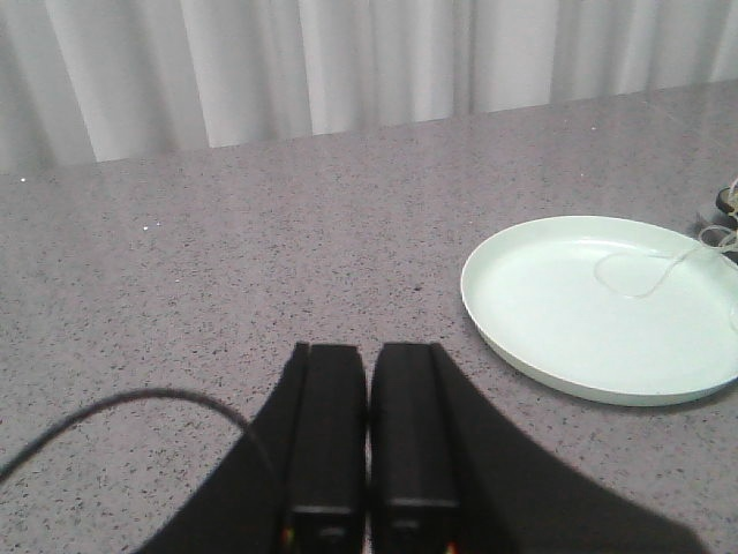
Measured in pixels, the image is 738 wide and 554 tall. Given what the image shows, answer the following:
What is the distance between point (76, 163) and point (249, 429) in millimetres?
700

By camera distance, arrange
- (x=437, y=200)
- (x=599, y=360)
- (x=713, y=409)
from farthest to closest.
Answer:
(x=437, y=200) > (x=599, y=360) > (x=713, y=409)

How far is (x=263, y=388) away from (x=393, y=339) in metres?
0.088

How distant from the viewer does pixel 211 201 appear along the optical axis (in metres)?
0.562

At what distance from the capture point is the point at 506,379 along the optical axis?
0.335 meters

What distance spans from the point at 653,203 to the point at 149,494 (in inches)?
17.52

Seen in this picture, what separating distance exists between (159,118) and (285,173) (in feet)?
0.646

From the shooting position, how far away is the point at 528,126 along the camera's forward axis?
667 mm

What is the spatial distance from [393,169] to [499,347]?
0.997 feet

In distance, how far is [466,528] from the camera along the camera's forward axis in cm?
7.4

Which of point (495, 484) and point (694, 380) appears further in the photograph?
point (694, 380)

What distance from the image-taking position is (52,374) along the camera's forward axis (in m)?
0.368

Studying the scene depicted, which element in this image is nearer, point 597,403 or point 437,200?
point 597,403

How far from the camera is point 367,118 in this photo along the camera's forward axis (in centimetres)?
71.2

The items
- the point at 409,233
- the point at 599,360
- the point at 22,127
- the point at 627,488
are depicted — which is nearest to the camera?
the point at 627,488

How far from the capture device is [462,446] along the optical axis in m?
0.079

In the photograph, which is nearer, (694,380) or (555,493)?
(555,493)

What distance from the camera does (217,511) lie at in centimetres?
6.6

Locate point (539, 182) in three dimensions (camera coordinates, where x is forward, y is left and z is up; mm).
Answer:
(544, -162, 66)

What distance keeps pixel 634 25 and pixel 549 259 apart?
1.405 feet

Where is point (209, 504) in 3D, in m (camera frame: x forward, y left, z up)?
(0.068, 0.019, -0.030)

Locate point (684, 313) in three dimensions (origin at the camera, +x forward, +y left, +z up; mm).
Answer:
(370, -204, -40)

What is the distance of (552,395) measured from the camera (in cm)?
32.2
